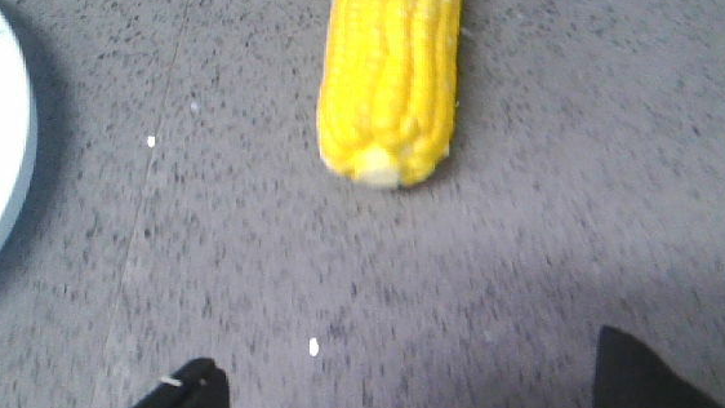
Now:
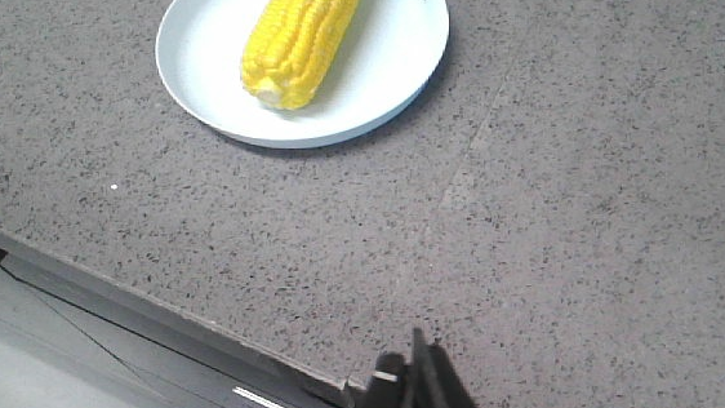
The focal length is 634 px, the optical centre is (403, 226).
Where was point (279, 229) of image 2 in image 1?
out of view
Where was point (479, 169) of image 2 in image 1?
[142, 319]
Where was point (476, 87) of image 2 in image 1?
[114, 167]
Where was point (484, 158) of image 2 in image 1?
[146, 296]
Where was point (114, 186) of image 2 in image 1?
out of view
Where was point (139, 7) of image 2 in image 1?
out of view
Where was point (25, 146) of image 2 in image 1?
out of view
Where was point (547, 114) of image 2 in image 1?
[229, 186]
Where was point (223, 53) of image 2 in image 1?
out of view
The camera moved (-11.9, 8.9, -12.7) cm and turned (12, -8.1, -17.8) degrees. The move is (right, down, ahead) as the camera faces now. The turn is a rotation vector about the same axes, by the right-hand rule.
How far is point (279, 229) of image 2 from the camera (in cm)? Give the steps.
Match in image 1: out of view, so can't triangulate
Estimated depth: about 34.8 cm
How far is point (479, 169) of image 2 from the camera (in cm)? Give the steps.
Match in image 1: (142, 319)
Lens distortion: small
Without the rotation = (142, 319) rotated by (-12, 8.1, 17.8) degrees = (197, 379)
Parallax in x = 197 - 479 = -282 px
Pixels from centre = 197 - 403 = -206 px
Depth = (focal length * move right - pixels from centre * move ahead) / parallax = (634 * (-11.9) - (-206) * (-12.7)) / (-282) = (-7544.6 - 2616.2) / (-282) = -10160.8 / (-282) = 36.0 cm
